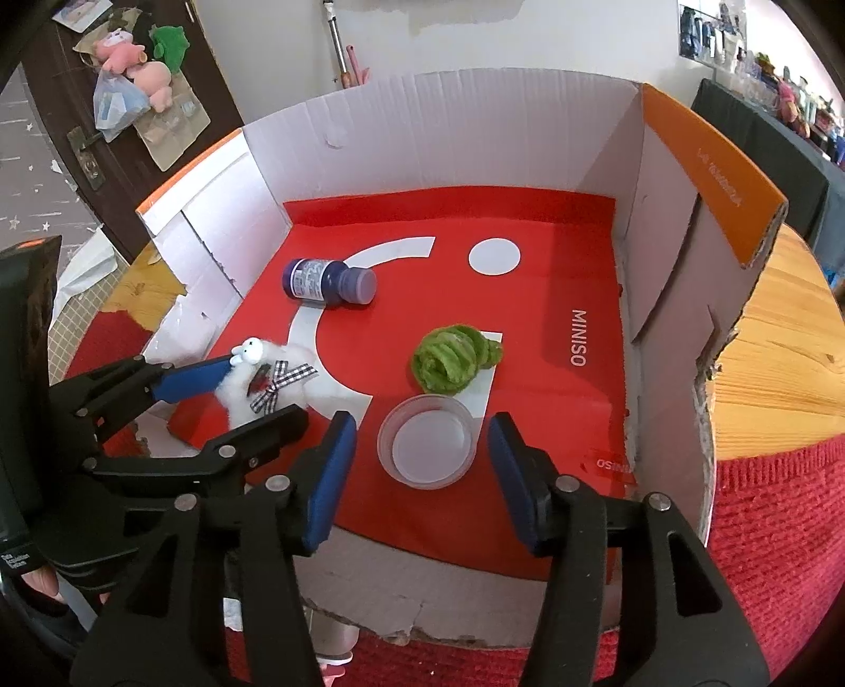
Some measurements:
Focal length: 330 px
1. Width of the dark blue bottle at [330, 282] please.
0.026 metres
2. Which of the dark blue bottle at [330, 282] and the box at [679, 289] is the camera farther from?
the dark blue bottle
